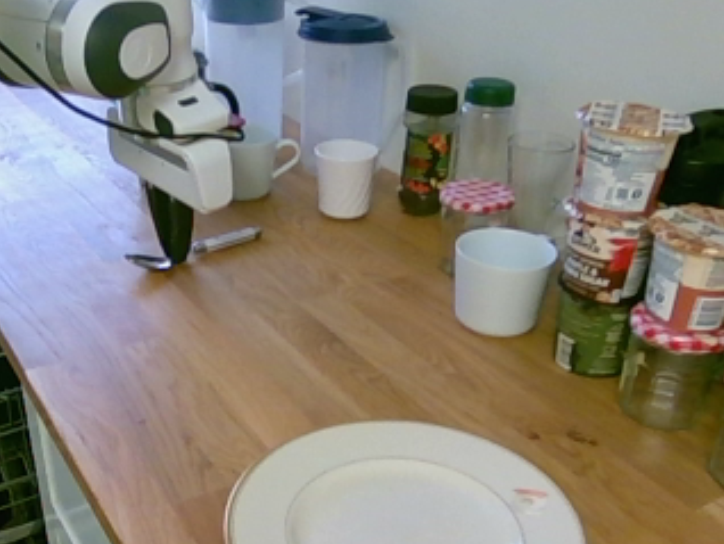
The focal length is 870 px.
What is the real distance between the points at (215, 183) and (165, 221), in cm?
14.1
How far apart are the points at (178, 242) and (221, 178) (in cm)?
12.5
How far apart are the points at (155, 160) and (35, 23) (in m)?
0.20
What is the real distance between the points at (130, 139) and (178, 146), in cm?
12.5
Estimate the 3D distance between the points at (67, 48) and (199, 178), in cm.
17.9
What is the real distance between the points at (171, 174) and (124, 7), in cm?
19.2
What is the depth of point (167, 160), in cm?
93.4
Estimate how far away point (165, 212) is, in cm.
101.8
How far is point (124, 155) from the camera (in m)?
1.01
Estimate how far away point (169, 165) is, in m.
0.93
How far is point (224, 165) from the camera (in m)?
0.90
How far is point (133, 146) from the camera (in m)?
0.98
